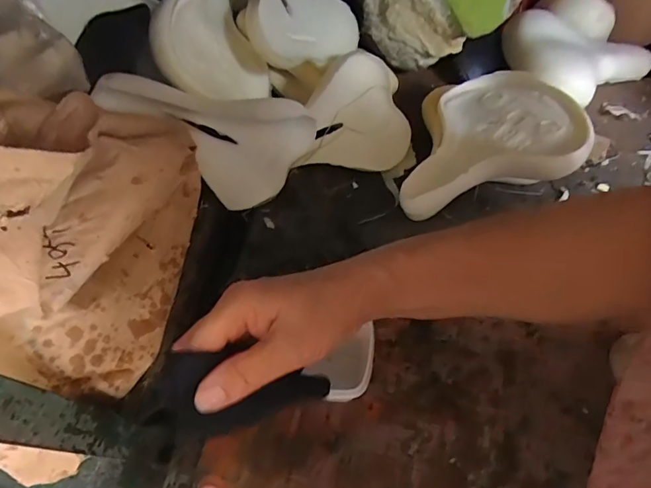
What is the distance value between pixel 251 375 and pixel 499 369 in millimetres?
401

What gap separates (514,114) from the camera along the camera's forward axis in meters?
0.60

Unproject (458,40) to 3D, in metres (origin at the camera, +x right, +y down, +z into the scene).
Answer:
(0.192, -0.295, 0.658)

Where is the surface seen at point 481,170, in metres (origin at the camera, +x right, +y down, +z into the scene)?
(0.196, -0.092, 0.570)

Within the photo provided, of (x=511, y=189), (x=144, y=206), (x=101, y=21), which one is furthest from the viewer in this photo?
(x=511, y=189)

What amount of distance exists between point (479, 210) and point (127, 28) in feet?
1.67

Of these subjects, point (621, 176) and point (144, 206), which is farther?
point (621, 176)

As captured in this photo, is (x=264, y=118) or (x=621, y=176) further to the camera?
(x=621, y=176)

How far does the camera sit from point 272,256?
65.3 cm

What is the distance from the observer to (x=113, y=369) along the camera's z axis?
45.4cm

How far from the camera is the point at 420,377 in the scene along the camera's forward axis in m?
0.55

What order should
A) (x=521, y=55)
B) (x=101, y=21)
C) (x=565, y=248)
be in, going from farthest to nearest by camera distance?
(x=521, y=55) → (x=101, y=21) → (x=565, y=248)

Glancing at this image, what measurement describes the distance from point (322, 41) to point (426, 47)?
16.3cm

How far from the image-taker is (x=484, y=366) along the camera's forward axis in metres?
0.55

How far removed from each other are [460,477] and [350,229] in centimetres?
35.2

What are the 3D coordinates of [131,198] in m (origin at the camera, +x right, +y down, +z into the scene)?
(-0.186, -0.043, 0.436)

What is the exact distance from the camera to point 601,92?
756 mm

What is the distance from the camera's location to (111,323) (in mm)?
443

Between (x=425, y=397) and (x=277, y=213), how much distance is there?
1.039ft

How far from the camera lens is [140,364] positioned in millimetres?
475

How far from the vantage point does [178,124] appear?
529mm

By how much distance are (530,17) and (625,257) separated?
22.69 inches

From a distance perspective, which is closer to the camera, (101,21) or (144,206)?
(144,206)
